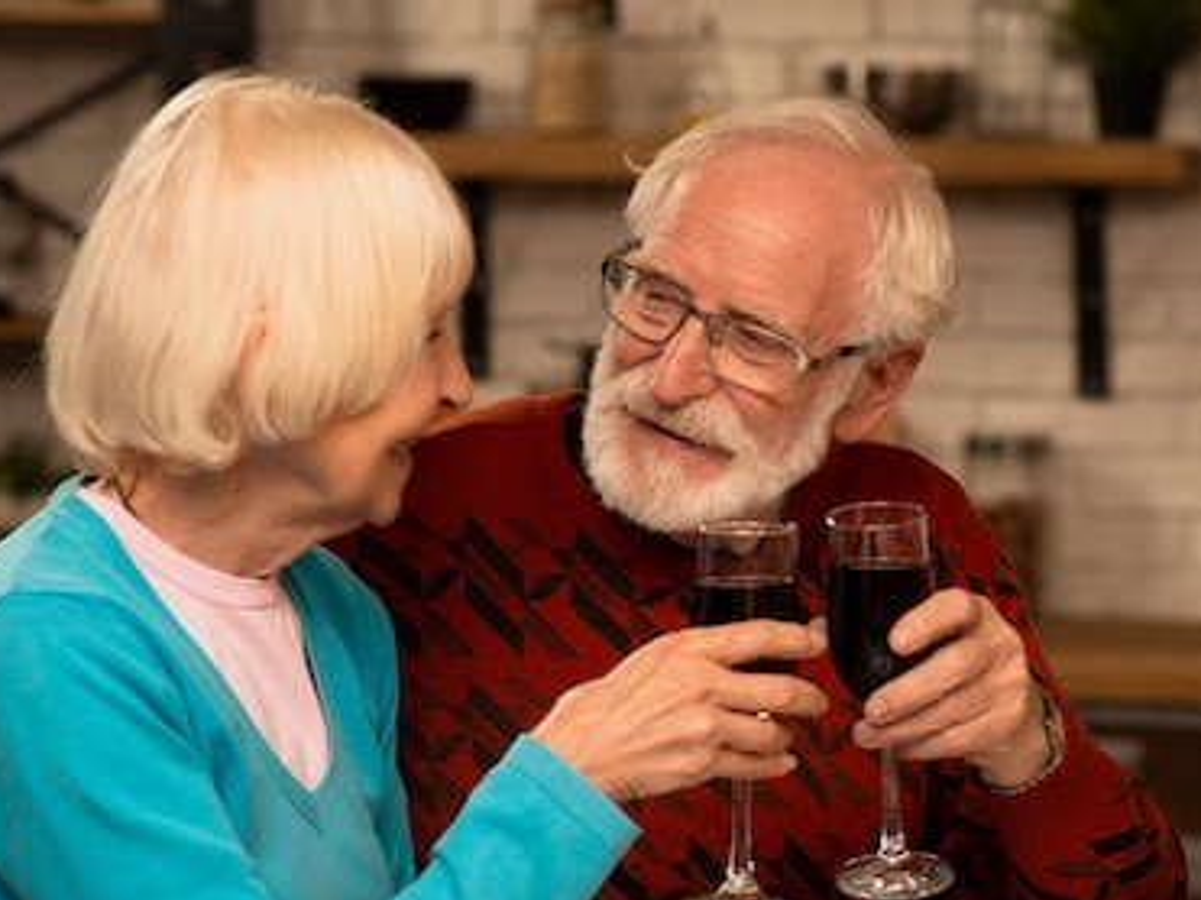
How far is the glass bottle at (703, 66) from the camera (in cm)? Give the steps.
Edges: (706, 14), (687, 129)
Actual size ≈ 17.9 cm
Apparent size = √((706 - 687)² + (129 - 14)²) = 117 px
Focal length ≈ 3170 px
Distance from the camera = focal length × actual size / apparent size = 3170 × 17.9 / 117 = 485.0 cm
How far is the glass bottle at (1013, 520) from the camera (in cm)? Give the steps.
Edges: (1041, 433), (1036, 612)
Actual size ≈ 27.4 cm
Apparent size = √((1041 - 1036)² + (612 - 433)²) = 179 px
Distance from the camera = focal length × actual size / apparent size = 3170 × 27.4 / 179 = 485.2 cm
